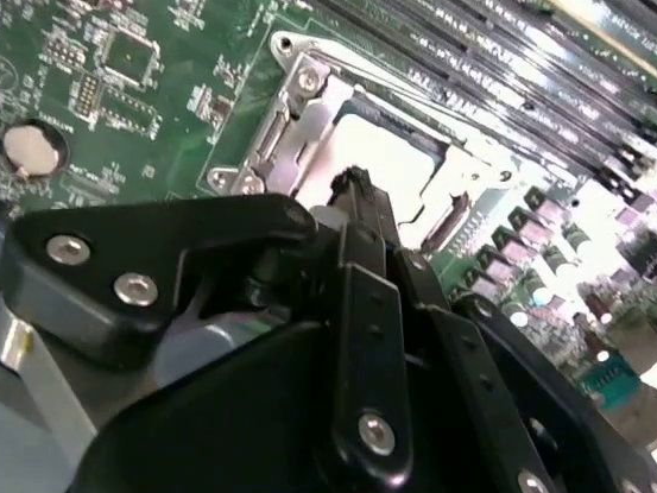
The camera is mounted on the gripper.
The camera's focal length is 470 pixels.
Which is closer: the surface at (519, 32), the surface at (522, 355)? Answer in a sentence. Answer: Comparing the surface at (519, 32) with the surface at (522, 355), the nearer to the camera is the surface at (522, 355).
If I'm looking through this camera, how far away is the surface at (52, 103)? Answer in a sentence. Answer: In this image, the depth of the surface at (52, 103) is roughly 17.1 centimeters.
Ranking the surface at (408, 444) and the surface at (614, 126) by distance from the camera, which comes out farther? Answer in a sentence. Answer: Out of the surface at (408, 444) and the surface at (614, 126), the one further from the camera is the surface at (614, 126).
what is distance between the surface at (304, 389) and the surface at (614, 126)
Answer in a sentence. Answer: Going straight from the surface at (304, 389) to the surface at (614, 126) covers 15.5 centimeters.
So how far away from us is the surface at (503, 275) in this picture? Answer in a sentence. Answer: The depth at the surface at (503, 275) is 19.7 centimeters.
